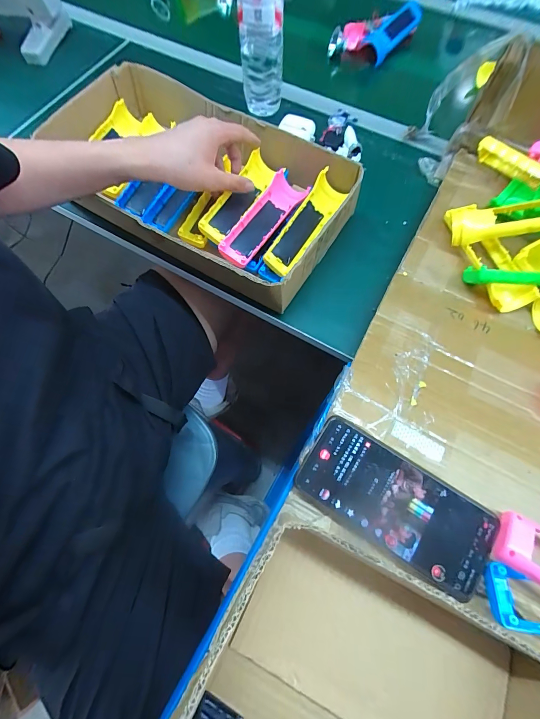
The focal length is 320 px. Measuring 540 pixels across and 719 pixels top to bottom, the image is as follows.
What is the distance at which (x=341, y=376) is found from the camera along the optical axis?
33.4 cm

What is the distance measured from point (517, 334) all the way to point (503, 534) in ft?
0.809

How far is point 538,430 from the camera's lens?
12.74 inches

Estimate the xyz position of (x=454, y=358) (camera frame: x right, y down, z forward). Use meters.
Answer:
(0.211, -0.001, 0.362)

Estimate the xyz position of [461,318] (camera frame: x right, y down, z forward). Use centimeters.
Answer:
(23.9, -5.1, 39.4)

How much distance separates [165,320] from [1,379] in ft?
0.775

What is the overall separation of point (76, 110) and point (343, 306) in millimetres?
563

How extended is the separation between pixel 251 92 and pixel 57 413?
0.589m

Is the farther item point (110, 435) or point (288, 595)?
point (110, 435)

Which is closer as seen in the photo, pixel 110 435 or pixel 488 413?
pixel 488 413

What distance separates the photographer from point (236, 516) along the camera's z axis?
0.704 meters

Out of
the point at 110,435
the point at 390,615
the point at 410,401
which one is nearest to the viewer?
the point at 390,615

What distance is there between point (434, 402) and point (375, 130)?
20.08 inches

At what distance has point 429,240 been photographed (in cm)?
44.2

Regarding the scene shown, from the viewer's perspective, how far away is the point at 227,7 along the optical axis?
0.723 meters

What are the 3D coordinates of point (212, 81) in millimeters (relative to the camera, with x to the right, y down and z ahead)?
(-112, -541, 615)

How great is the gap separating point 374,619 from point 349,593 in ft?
0.082

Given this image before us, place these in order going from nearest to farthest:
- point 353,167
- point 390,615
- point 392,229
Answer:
1. point 390,615
2. point 353,167
3. point 392,229

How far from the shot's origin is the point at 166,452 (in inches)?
18.75

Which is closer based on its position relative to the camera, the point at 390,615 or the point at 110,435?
the point at 390,615

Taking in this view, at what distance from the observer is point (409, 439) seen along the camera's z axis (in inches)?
12.02

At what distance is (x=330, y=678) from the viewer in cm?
23.6

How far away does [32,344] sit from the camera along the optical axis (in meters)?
0.307
